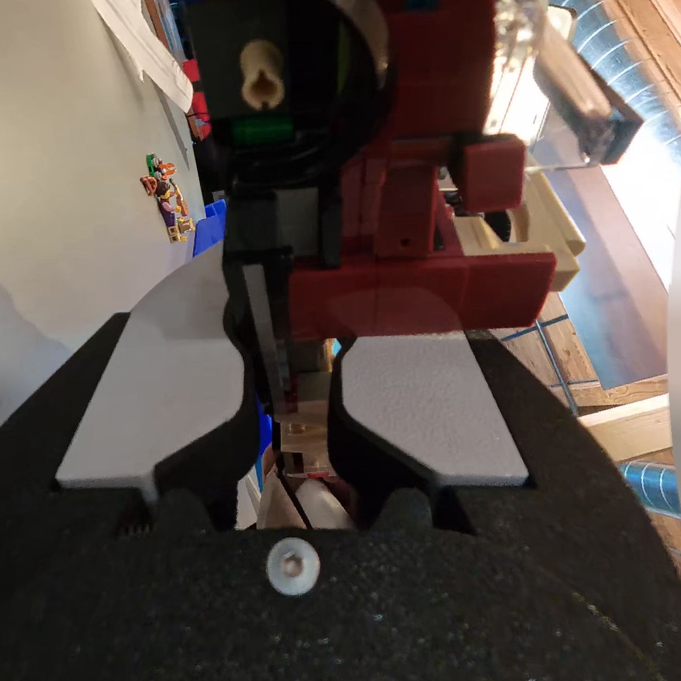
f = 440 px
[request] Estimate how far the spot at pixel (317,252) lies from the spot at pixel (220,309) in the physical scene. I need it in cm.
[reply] Just about 2.8 centimetres.
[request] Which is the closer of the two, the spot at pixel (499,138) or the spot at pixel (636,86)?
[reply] That would be the spot at pixel (499,138).
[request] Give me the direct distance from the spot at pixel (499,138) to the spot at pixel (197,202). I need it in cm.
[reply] 69.4 centimetres
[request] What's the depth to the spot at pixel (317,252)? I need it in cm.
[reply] Its depth is about 7.8 centimetres.
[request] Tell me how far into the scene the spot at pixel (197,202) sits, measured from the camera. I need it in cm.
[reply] The camera is 67.6 centimetres from the spot at pixel (197,202).
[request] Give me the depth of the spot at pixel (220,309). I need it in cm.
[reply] The spot at pixel (220,309) sits about 9.2 centimetres away.
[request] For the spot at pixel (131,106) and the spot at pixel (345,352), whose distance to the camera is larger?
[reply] Looks like the spot at pixel (131,106).
